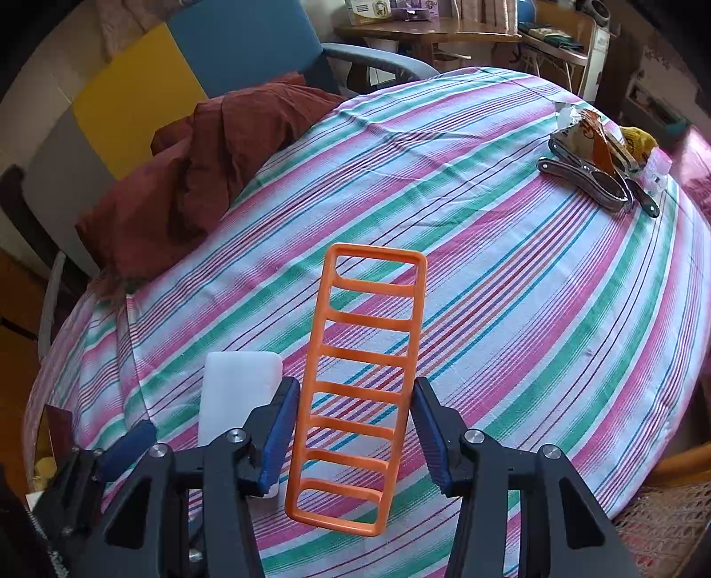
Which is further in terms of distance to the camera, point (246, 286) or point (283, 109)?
point (283, 109)

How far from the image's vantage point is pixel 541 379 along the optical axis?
144 mm

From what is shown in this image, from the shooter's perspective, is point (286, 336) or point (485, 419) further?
point (286, 336)

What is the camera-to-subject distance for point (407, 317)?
7.18 inches

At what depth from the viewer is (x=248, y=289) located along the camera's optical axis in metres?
0.22

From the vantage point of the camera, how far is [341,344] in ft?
0.60

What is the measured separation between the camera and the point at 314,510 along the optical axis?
14.1 cm

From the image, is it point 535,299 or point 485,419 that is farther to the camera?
point 535,299

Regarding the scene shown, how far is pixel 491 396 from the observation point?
0.490ft

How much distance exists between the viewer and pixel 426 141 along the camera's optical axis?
9.81 inches

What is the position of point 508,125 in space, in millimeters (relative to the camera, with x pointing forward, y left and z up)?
(245, -195, 235)

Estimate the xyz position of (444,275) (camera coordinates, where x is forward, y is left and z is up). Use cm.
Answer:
(18.9, -6.5, 2.6)

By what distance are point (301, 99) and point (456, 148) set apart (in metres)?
0.21

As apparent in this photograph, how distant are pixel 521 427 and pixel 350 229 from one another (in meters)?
0.20

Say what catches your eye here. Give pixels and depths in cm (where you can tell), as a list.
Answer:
- block (240, 387): 16.3 cm
- orange ladder-shaped plastic rack (360, 383)

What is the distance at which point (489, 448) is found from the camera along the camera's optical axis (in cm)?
6.9

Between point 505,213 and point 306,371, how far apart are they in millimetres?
204

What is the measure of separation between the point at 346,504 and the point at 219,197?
0.968 ft
